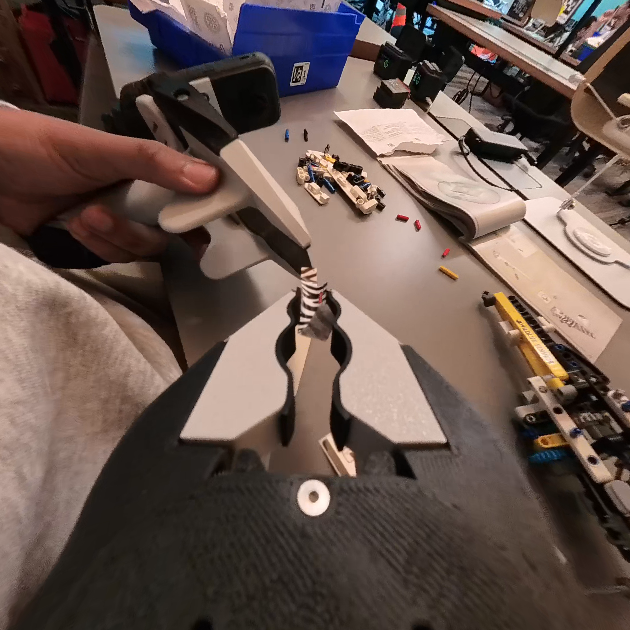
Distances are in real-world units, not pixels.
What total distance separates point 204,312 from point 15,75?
198.2 centimetres

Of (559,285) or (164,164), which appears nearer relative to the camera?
(164,164)

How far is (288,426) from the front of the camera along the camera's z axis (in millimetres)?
75

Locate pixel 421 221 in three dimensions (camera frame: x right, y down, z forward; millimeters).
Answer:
(140, -122, 347)

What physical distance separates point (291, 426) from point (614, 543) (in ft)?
0.768

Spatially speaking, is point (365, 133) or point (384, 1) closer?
point (365, 133)

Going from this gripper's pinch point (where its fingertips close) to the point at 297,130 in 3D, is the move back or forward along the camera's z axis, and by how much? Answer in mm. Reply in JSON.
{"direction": "forward", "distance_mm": 238}

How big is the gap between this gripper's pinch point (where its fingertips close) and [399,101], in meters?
0.573

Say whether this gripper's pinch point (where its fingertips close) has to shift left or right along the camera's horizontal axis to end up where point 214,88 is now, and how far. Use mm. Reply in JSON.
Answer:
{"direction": "left", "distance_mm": 73}

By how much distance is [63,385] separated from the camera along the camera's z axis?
0.093 metres

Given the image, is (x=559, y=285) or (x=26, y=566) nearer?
(x=26, y=566)

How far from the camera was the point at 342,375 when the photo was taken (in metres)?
0.081

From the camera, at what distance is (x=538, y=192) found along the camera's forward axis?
0.506 m

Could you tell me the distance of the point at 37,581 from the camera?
7.5 cm

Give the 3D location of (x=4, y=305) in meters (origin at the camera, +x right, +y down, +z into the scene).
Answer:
(-0.099, -0.003, 0.084)

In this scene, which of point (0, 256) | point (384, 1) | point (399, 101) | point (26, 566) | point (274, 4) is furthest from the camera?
point (384, 1)

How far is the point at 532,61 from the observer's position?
4.609 feet

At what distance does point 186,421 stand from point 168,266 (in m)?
0.183

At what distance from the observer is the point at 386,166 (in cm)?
39.6

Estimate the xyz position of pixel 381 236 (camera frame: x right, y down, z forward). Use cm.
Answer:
(7.8, -9.1, 30.9)

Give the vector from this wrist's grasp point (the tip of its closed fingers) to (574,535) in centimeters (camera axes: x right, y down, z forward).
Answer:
(17.9, 16.7, 3.0)

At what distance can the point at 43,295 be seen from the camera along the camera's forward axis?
0.096 m

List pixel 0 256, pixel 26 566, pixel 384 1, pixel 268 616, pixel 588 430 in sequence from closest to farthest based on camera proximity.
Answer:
pixel 268 616, pixel 26 566, pixel 0 256, pixel 588 430, pixel 384 1

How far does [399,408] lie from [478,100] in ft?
17.180

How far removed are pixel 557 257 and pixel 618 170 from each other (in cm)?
487.7

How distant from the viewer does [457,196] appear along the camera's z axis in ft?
1.189

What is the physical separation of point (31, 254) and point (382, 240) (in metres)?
0.297
